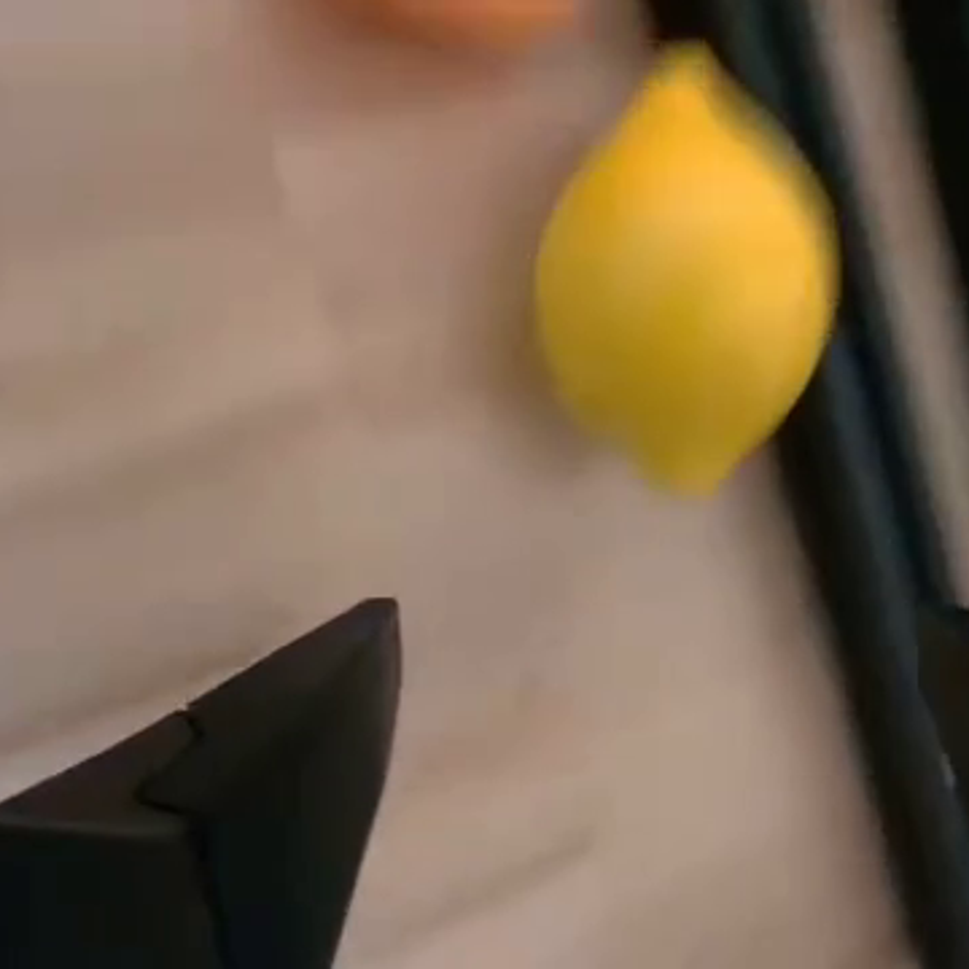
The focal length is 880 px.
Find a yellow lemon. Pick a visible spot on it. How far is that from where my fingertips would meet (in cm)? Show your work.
Where the fingertips would meet: pixel (650, 642), depth ≈ 10.9 cm
Yellow lemon: pixel (687, 265), depth ≈ 11.9 cm
Forward = object depth - fingertip depth = 11.9 - 10.9 = 1.0 cm
Right of the fingertips ≈ 0.6 cm
Down from the fingertips ≈ -4.9 cm
Straight-line distance = √(forward² + right² + down²) = √(1.0² + 0.6² + (-4.9)²) = 5.0 cm
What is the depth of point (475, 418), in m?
0.15
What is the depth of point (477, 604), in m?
0.15
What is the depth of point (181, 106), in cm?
12.9
